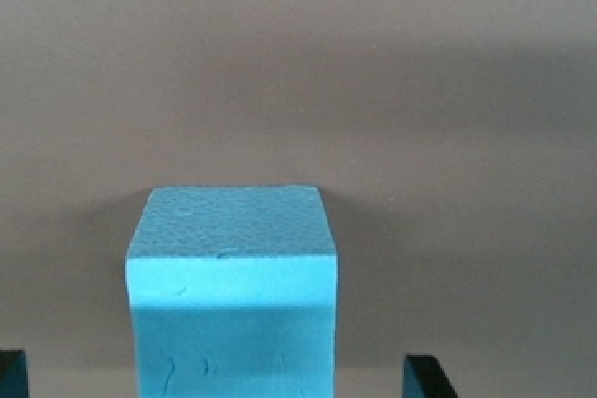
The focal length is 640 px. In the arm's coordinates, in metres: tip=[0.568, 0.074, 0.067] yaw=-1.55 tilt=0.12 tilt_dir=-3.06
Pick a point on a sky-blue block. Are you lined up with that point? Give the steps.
Sky-blue block: pixel (231, 265)
Spot straight below the gripper: (223, 334)
Offset right in the image ~ 0.002 m
Offset up in the image ~ 0.021 m
Image right, in the arm's axes = (cos(yaw), sin(yaw)) = (cos(-1.55), sin(-1.55)) = (0.021, -1.000)
Image up, in the arm's axes = (-sin(yaw), cos(yaw)) = (1.000, 0.021)
Move = offset right * image right + offset up * image up = 0.002 * (0.021, -1.000) + 0.021 * (1.000, 0.021) = (0.021, -0.002) m
Goal = tip + move = (0.568, 0.074) + (0.021, -0.002) = (0.589, 0.072) m
Length of the move = sqrt(0.021**2 + (-0.002)**2) = 0.021 m
Lined up (within 0.02 m)? 0.021 >= 0.02, so no
